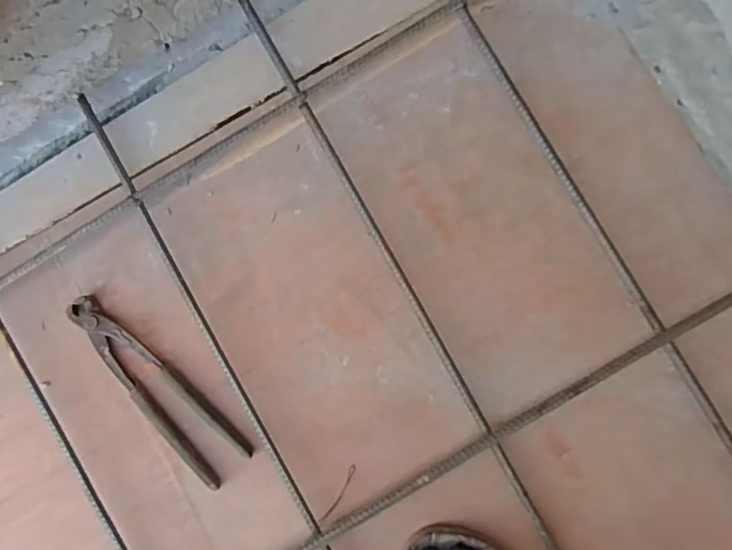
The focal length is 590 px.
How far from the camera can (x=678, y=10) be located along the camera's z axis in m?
0.572

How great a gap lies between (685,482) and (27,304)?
0.631 m

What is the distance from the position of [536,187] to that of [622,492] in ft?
0.939

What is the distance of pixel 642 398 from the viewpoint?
0.593 m

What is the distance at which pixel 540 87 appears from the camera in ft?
1.942

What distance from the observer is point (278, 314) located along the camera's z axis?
56.8 centimetres

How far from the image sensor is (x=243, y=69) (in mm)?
563

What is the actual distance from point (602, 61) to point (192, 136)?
0.393m

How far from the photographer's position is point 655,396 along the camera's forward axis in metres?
0.591

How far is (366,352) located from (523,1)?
0.367 m

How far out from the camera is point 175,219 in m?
0.557

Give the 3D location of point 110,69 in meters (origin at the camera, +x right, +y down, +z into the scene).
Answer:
(-0.226, -0.182, 0.489)

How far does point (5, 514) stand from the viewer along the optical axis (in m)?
0.534

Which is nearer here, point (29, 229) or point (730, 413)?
point (29, 229)

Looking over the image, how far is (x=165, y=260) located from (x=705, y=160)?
0.508m

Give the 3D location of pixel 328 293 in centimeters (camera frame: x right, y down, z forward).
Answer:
(-4.0, 1.7, 57.5)

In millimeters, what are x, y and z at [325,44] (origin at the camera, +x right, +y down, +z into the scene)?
(-42, -223, 565)

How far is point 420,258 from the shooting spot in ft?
1.894

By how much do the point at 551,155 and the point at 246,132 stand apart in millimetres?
278
